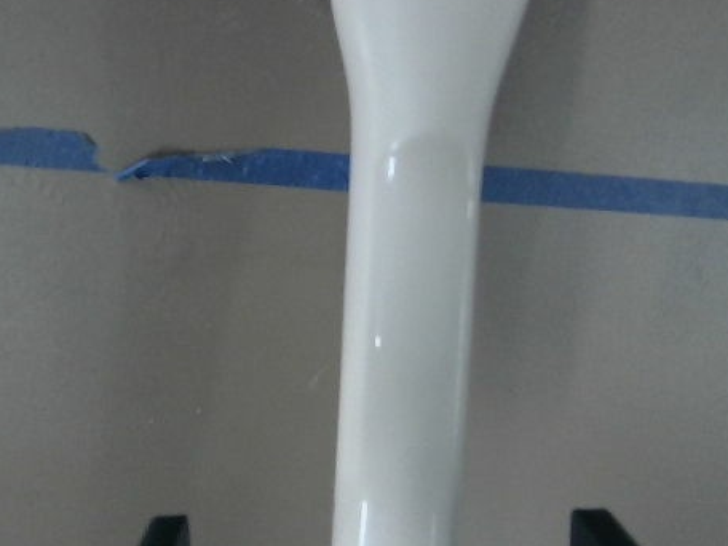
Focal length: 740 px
How far is point x=502, y=37 from where the picture was taken in cm? Tell me briefly. -> The camera is separated from point x=502, y=37 by 15.7 centimeters.
which is deeper point x=554, y=149 or point x=308, y=498
Tell me briefly. -> Checking point x=554, y=149 against point x=308, y=498, the farther from the camera turns out to be point x=308, y=498.
How far does the camera sit from point x=249, y=398 in cm? Tell me briefly. -> Measured from the camera, point x=249, y=398 is 21.6 centimeters away.
From the camera, how far is point x=607, y=75 in cm? Tell me briefly. -> From where the picture was taken, point x=607, y=75 is about 18.4 centimeters away.
